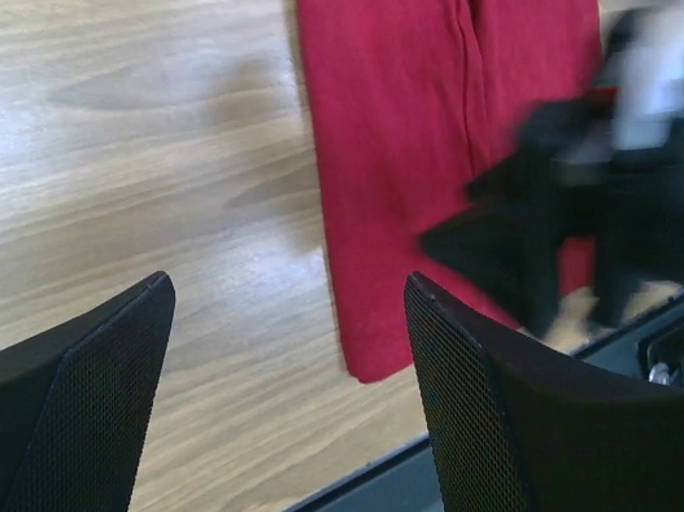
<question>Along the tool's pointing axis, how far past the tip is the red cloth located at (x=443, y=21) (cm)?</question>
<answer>21.1 centimeters</answer>
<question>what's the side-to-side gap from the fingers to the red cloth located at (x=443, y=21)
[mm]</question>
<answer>Right by 90 millimeters</answer>
